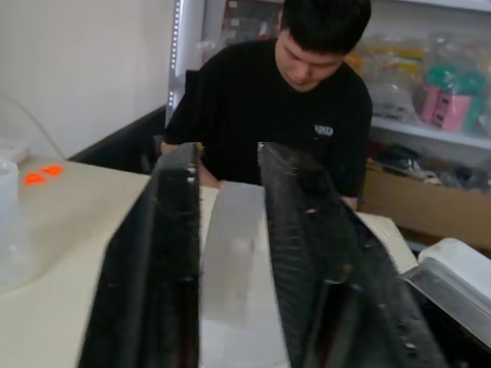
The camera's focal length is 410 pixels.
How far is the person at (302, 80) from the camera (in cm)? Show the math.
Actual size ≈ 41.5 cm
Opposite edges: (199, 68), (366, 88)
Size in pixels = sqrt((366 - 199)^2 + (88 - 68)^2) = 168 px
Depth = focal length * actual size / size in pixels = 410 * 41.5 / 168 = 101.3 cm
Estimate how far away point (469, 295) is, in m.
0.130
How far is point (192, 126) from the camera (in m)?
1.017
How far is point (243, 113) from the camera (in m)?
0.999
